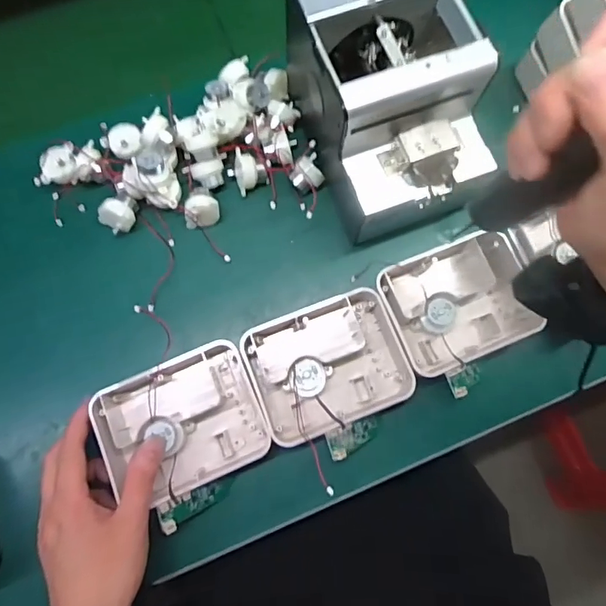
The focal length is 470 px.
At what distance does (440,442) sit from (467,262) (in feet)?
0.561

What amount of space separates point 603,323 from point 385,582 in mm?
345

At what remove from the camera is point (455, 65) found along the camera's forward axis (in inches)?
13.15

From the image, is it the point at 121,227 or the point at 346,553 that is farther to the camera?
the point at 346,553

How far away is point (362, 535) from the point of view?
49.9 cm

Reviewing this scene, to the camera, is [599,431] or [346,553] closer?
[346,553]

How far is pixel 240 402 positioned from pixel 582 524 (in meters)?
0.916

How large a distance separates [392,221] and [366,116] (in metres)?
0.103

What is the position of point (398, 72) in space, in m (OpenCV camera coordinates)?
(0.070, -0.169, 0.334)

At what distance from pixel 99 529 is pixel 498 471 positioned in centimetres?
100.1

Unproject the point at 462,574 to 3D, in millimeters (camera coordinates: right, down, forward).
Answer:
(153, 259, 475)

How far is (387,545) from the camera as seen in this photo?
496 mm

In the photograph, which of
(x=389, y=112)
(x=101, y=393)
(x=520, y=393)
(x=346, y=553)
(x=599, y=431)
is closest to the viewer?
(x=389, y=112)

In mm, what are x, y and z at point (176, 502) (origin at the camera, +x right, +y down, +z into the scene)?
(-98, 153, 376)

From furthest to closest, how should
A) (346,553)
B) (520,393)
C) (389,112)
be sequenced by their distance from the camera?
(346,553), (520,393), (389,112)

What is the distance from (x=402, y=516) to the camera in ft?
1.654

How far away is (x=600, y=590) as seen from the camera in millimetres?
955

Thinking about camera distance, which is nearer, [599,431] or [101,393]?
[101,393]

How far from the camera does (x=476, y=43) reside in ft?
1.104

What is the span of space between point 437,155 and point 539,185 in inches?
4.64

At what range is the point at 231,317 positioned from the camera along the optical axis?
44.7 centimetres

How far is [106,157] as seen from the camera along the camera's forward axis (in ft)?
1.465

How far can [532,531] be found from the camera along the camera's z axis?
3.497 ft
